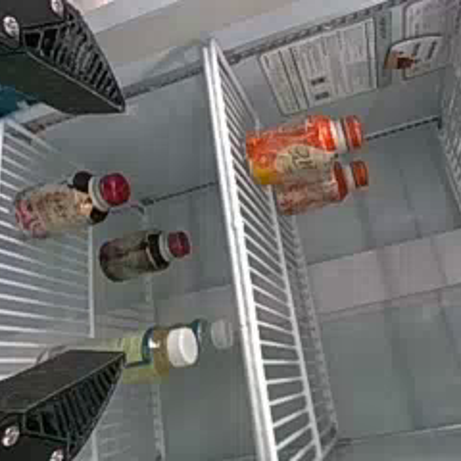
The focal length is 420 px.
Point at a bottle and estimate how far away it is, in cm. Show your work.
Position in the image: (60, 206)
Opposite edges: (18, 220), (127, 184)
Span in pixels = √((127 − 18)² + (220 − 184)²) = 115 px
True span ≈ 13.5 cm
Depth = focal length × true span / span in pixels = 420 × 13.5 / 115 = 49.3 cm
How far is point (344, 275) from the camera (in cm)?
68.5
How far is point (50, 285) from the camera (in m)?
0.560
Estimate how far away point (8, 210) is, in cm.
49.3
